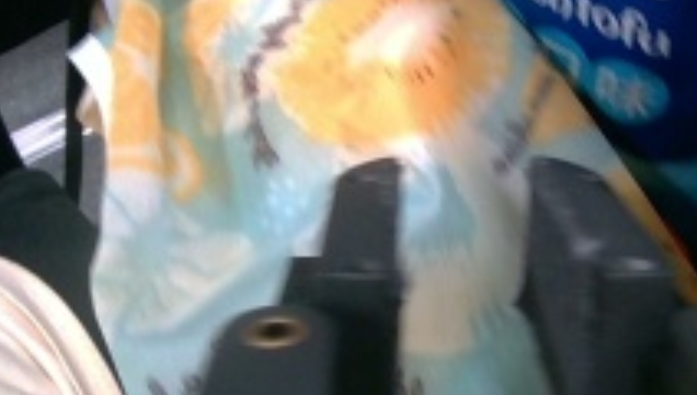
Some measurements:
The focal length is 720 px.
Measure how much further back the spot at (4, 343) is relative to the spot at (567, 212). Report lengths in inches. 7.0 inches
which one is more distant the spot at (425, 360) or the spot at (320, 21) the spot at (320, 21)
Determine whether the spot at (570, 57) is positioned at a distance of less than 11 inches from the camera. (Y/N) Y
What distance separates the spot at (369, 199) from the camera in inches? 3.8 inches
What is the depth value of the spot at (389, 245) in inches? 3.3 inches
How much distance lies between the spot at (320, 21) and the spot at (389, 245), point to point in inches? 3.1 inches
